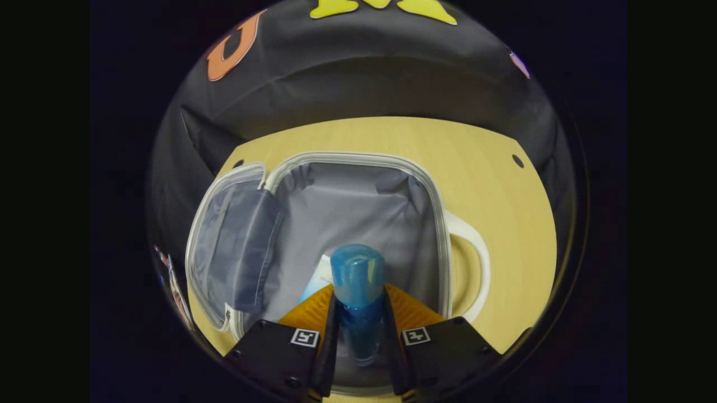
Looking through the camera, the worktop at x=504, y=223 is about 207 mm away.
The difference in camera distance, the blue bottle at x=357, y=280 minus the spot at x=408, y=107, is -274 mm.
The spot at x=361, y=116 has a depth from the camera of 423 mm.
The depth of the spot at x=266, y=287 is 182 mm.
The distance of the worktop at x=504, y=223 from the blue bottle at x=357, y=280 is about 254 mm.
